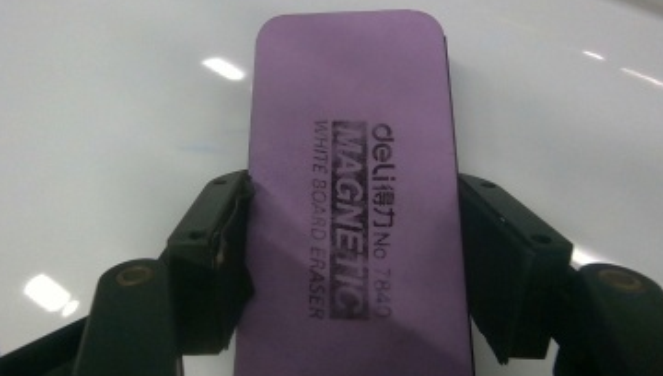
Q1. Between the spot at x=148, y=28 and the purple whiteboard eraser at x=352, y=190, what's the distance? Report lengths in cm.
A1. 10.7

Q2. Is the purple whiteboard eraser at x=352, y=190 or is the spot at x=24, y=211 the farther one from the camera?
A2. spot at x=24, y=211

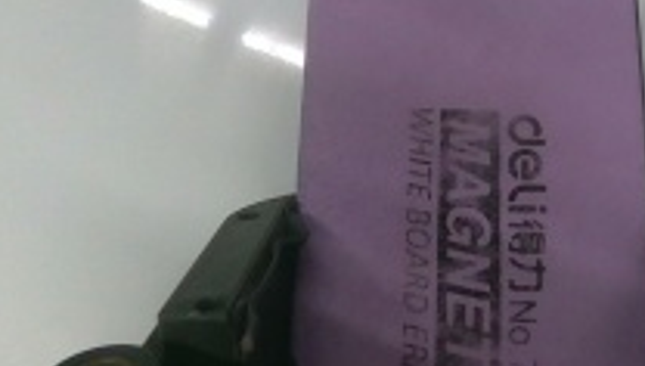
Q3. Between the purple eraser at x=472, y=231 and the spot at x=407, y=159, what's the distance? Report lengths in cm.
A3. 1.2

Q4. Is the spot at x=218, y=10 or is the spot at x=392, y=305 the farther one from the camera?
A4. spot at x=218, y=10

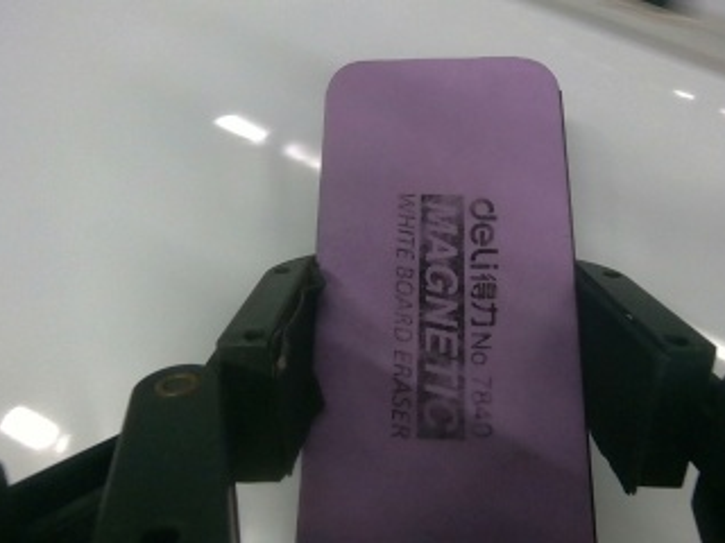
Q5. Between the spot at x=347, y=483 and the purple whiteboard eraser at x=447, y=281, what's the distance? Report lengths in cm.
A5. 3.6

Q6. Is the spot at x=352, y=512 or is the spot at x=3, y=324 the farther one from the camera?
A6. spot at x=3, y=324

